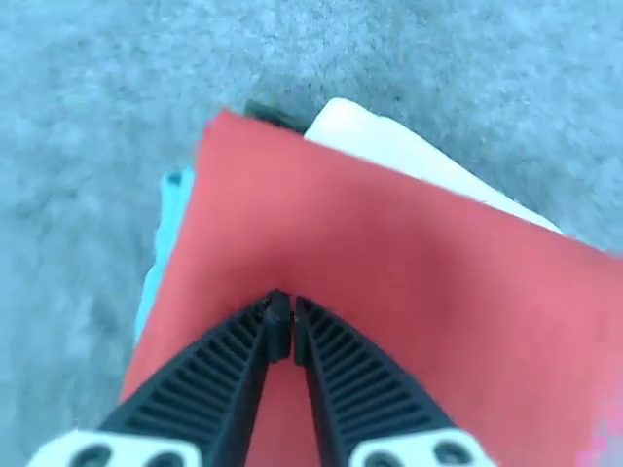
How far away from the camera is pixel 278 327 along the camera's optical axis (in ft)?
0.393

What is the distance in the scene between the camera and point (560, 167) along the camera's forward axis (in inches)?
9.39

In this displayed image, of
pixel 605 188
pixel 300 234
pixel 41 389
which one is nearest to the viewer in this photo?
pixel 300 234

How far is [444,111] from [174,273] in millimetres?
157

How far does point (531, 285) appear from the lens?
0.543 feet

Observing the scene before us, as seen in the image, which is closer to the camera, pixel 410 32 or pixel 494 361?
pixel 494 361

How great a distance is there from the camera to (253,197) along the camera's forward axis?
145mm

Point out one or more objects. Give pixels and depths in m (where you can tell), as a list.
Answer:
- white shirt (398, 146)
- folded red shirt (409, 291): 0.157 m
- teal shirt (162, 247): 0.155 m

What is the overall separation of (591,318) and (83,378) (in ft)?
0.657

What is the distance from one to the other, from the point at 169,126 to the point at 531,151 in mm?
182

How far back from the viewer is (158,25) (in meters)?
0.188

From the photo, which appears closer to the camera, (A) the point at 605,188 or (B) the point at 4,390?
(B) the point at 4,390

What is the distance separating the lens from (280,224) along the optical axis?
0.486ft

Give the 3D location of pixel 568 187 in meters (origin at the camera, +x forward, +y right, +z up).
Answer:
(0.239, 0.134, 0.025)

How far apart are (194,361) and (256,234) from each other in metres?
0.056

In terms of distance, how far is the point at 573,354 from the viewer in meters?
0.169

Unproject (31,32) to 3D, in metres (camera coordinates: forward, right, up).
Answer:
(0.175, -0.116, 0.081)

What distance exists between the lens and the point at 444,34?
8.81 inches
